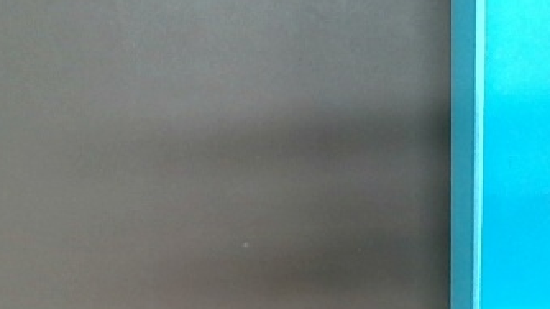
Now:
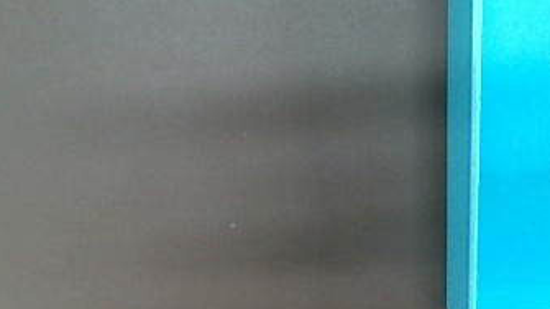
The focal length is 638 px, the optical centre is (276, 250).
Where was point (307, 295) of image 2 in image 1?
out of view
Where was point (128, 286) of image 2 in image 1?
[144, 303]
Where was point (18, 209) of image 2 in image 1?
[40, 227]
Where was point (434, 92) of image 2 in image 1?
[438, 120]
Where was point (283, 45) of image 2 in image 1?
[296, 74]
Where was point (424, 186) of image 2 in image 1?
[429, 209]
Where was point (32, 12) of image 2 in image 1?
[59, 41]
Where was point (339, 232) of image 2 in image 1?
[347, 252]
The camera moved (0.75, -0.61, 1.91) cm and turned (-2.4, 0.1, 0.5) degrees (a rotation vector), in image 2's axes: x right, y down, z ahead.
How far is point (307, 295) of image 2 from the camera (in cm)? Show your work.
Same point in image 1: out of view, so can't triangulate
Depth ≈ 48.5 cm
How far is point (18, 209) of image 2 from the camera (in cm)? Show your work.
Same point in image 1: (40, 227)
Lens distortion: small
Corrected for the turn = (40, 227) rotated by (2.4, -0.1, -0.5) degrees = (38, 202)
Disparity in x = 38 - 18 = 20 px
Pixels from centre = 38 - 276 = -238 px
Depth = (focal length × move right - pixels from centre × move ahead) / disparity = (638 × 0.75 - (-238) × 1.91) / 20 = (478.5 - (-454.58)) / 20 = 933.08 / 20 = 46.7 cm
